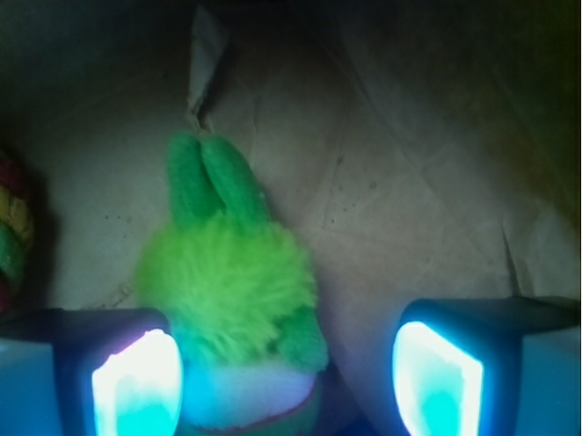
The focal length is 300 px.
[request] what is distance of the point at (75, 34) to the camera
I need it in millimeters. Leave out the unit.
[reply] 92
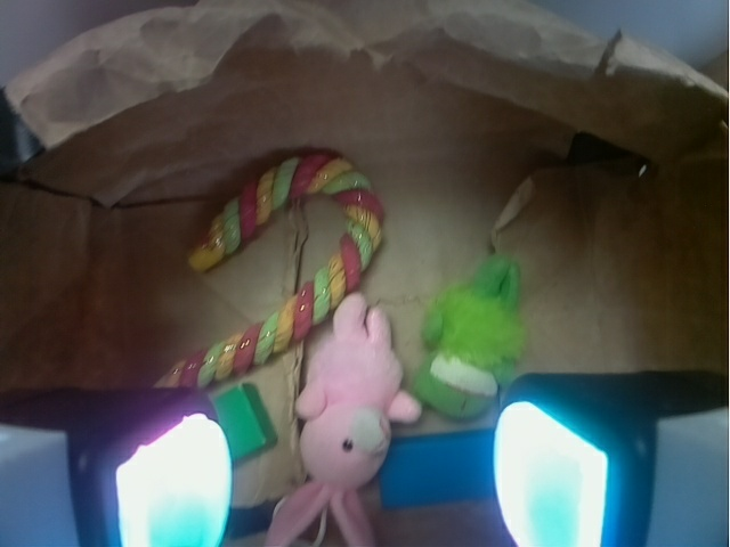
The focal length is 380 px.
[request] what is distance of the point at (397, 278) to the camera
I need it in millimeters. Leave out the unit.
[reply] 200
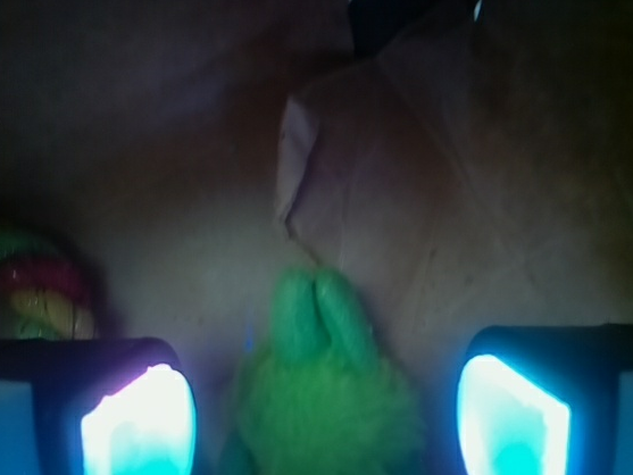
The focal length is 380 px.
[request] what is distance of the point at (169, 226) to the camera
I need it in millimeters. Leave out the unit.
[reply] 111
